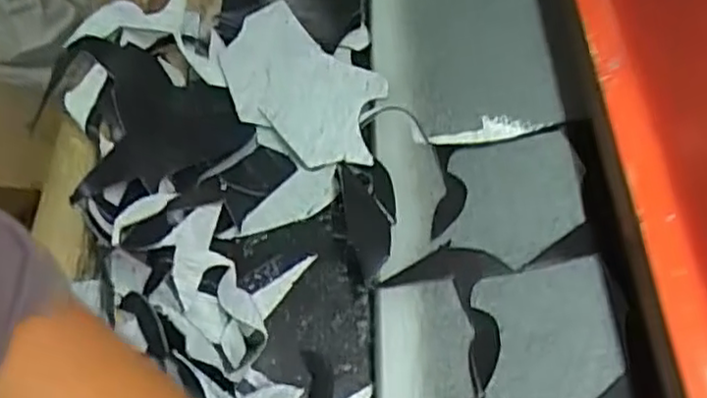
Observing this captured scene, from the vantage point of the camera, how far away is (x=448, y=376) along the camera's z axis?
17.47 inches

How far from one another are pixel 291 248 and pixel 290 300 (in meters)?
0.04

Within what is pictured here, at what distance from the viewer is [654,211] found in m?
0.44

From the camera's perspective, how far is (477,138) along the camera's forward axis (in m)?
0.55

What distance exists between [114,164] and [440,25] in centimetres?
56.4

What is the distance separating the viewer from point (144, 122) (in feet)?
1.66

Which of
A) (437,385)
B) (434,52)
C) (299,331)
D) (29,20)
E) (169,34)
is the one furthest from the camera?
(29,20)

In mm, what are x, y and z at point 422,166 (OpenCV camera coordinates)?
(52, -25, 527)

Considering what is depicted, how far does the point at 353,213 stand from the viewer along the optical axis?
0.53m

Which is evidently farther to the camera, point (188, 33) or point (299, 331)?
point (188, 33)

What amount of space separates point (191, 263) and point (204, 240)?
2.6 centimetres

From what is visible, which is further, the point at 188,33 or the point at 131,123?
the point at 188,33

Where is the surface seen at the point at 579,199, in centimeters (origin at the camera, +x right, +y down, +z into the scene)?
(16.9, 0.0, 52.5)

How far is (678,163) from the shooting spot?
1.531ft

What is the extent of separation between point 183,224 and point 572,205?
0.940 ft

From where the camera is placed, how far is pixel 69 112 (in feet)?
1.55

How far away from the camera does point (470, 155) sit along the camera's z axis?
1.774ft

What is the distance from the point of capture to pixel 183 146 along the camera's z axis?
1.660 feet

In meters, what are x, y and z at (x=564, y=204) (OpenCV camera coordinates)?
(0.157, 0.004, 0.522)

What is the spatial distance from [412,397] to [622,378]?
0.458ft

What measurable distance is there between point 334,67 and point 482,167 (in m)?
0.15

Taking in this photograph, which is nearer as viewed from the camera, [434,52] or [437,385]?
[437,385]

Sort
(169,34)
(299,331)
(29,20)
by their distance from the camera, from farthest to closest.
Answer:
(29,20), (169,34), (299,331)
